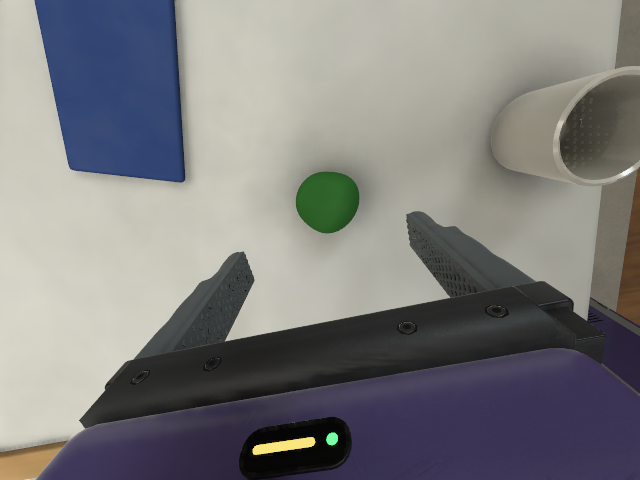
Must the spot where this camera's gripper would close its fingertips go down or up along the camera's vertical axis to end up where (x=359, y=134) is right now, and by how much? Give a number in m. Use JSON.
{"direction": "up", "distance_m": 0.096}

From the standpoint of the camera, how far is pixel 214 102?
22.3cm

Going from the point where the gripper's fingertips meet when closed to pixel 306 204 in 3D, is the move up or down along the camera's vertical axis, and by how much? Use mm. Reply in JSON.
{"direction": "up", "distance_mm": 34}

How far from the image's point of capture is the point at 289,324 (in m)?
0.30

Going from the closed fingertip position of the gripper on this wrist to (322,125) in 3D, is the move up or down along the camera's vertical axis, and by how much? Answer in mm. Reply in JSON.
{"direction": "up", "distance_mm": 102}

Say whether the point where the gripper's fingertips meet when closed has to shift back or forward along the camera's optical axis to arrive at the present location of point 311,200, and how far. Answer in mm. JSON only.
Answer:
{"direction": "forward", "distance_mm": 22}

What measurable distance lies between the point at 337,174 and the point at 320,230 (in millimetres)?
46

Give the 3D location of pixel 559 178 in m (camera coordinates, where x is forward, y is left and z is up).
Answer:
(0.179, -0.158, 0.041)

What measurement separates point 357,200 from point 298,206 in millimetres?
47

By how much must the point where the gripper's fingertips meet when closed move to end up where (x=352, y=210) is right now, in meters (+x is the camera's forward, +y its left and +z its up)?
(0.024, -0.021, 0.029)

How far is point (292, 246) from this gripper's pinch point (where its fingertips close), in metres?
0.09

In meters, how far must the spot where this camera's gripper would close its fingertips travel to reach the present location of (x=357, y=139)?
0.11

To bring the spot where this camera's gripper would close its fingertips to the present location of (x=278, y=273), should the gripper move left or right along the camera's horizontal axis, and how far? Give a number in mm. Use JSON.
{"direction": "left", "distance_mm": 47}

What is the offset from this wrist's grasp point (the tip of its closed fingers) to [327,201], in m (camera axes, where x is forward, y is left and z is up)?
(0.016, -0.001, 0.035)

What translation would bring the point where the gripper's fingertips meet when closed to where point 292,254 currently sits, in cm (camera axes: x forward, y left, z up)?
(8.4, 3.2, -0.8)

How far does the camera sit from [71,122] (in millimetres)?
222

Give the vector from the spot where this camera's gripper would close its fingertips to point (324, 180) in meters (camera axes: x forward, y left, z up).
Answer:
(0.022, 0.001, 0.051)

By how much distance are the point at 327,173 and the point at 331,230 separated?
0.147 feet

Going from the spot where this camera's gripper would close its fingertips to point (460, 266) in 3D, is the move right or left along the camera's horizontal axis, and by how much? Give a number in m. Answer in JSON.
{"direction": "right", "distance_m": 0.050}

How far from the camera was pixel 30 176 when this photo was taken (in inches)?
9.67
